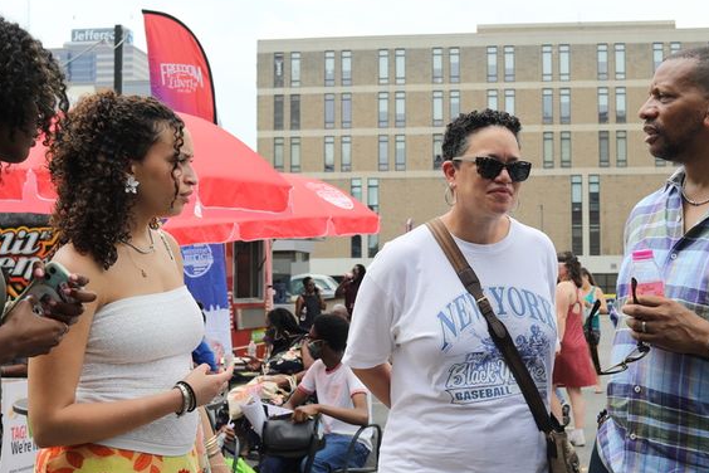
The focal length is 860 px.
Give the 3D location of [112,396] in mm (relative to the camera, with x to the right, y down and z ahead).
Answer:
(-645, 431, 2361)

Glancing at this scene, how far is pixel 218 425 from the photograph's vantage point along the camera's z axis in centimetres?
556

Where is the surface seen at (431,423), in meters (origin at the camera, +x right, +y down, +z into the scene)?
(0.24, 0.59, 2.67)

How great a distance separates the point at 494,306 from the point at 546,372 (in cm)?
31

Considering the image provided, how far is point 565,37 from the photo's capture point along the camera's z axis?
230 feet

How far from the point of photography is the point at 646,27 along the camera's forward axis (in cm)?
6919

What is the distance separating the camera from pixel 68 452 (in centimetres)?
232

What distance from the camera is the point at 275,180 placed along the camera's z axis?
8616 millimetres

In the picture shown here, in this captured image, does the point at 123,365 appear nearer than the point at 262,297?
Yes

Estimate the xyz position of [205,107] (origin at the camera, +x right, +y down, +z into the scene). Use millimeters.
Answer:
(-1694, -1476, 10080)

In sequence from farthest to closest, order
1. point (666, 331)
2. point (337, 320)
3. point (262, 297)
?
1. point (262, 297)
2. point (337, 320)
3. point (666, 331)

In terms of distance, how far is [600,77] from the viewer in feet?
228

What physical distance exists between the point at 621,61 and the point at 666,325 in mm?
72154

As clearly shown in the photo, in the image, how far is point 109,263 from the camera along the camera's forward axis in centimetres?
241

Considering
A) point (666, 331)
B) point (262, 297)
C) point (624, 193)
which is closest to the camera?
point (666, 331)

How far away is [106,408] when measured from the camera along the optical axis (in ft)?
7.46

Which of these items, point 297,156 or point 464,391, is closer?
point 464,391

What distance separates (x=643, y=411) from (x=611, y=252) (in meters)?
65.6

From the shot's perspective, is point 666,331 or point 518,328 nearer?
point 666,331

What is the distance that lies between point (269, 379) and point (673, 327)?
6349mm

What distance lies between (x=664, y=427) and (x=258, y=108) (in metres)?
73.2

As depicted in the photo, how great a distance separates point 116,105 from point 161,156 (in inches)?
7.6

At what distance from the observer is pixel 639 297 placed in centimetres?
224
